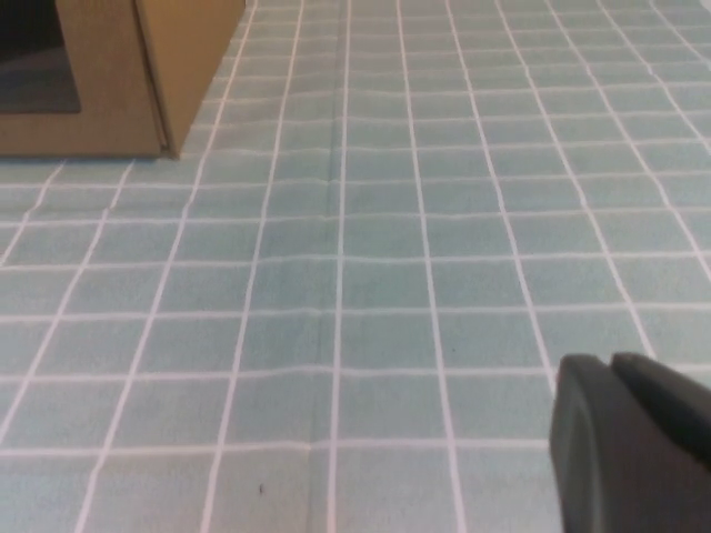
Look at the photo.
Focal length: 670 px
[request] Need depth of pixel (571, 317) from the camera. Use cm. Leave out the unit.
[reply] 32.8
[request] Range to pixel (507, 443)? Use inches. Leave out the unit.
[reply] 10.8
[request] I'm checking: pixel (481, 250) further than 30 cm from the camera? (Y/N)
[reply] Y
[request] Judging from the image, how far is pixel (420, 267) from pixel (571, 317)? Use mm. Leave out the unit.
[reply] 81
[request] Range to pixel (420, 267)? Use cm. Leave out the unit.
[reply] 36.0
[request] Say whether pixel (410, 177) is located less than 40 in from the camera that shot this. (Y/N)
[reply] Y
